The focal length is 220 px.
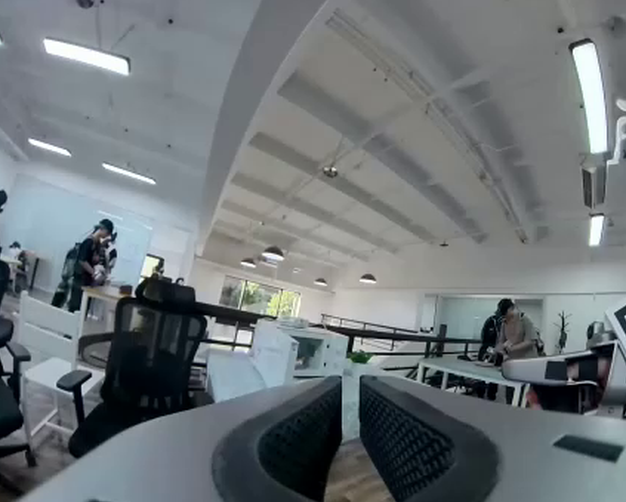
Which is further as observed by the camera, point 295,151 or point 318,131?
point 295,151

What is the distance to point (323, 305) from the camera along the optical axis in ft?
22.160

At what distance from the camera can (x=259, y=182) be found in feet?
17.574

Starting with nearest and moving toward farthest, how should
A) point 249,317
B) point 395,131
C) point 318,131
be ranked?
point 249,317, point 395,131, point 318,131

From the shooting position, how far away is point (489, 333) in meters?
2.873

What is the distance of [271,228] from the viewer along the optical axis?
22.850 ft

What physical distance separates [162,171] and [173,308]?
5.232m

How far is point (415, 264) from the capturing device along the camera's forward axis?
6.244 metres

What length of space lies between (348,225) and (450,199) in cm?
298.4

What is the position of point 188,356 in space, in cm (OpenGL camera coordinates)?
(-72.2, -58.0, -114.2)

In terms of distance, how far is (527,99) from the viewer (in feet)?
4.874

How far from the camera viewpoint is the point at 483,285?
4.646 metres

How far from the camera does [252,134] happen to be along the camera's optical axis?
3.638 m

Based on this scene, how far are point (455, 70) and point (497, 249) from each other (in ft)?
15.947

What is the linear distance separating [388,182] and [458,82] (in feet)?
8.636

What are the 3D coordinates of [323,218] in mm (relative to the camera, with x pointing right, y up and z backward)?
(271, 889, -6059)

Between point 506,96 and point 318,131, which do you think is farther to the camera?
point 318,131

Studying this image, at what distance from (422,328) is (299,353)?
5.336 metres

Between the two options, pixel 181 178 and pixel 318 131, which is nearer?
pixel 318 131

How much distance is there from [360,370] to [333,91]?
3.055 metres

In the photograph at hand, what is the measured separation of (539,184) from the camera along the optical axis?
245.7 cm

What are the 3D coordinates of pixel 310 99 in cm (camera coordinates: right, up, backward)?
(-9.0, 197.6, -266.7)

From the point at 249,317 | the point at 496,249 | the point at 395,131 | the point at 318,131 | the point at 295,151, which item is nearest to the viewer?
the point at 249,317
